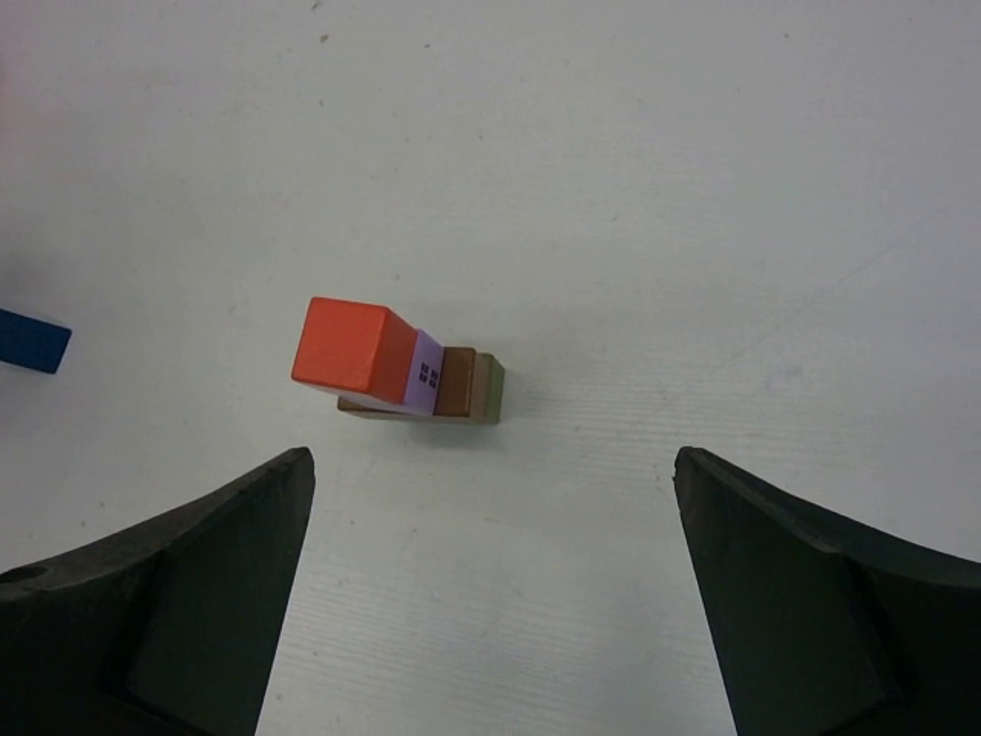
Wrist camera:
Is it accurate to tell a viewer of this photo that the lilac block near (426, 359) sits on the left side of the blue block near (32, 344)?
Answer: No.
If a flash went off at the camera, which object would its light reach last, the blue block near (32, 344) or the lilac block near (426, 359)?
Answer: The blue block.
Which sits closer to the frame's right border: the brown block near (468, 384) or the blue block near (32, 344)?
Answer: The brown block.
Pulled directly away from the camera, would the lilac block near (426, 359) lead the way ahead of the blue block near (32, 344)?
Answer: No.
